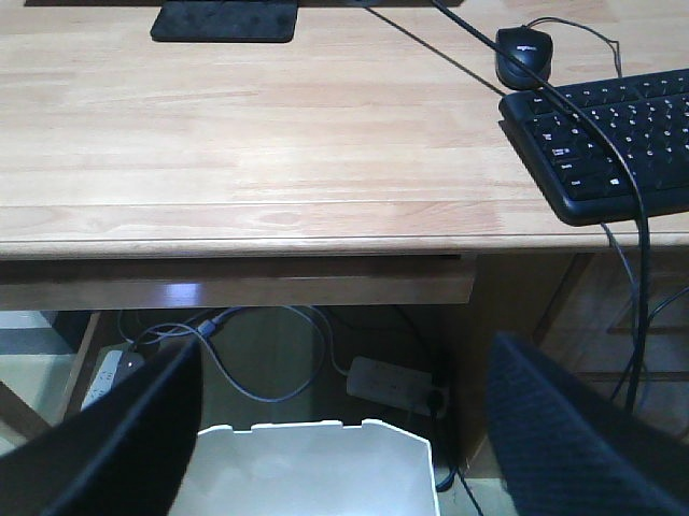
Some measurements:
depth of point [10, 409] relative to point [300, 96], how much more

236 mm

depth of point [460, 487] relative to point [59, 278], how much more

538 mm

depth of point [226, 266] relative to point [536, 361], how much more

395 mm

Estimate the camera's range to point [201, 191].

488 mm

